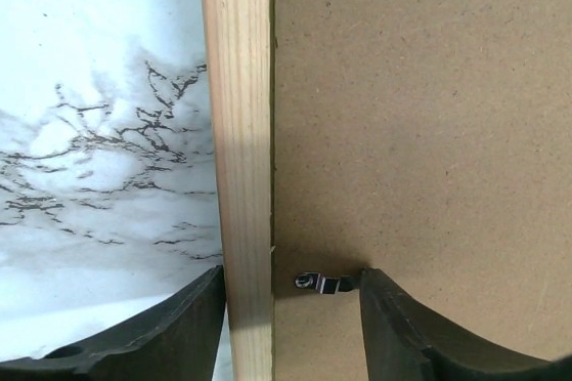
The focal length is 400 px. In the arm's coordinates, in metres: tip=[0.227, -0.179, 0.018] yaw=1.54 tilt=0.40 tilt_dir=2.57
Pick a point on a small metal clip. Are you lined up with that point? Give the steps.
Small metal clip: pixel (326, 285)
Going straight down, the gripper lands at: (292, 266)
Gap right in the image ≈ 0.013 m
Gap up in the image ≈ -0.012 m
Image right, in the arm's axes = (cos(yaw), sin(yaw)) = (cos(1.54), sin(1.54)) = (0.031, 1.000)
Image up, in the arm's axes = (-sin(yaw), cos(yaw)) = (-1.000, 0.031)
Move = gap right · image right + gap up · image up = 0.013 · (0.031, 1.000) + (-0.012) · (-1.000, 0.031) = (0.012, 0.013) m
New position = tip + move = (0.227, -0.179) + (0.012, 0.013) = (0.239, -0.166) m
Length of the move = √(0.012² + 0.013²) = 0.018 m
Lined up (within 0.02 m)? 0.018 < 0.02, so yes
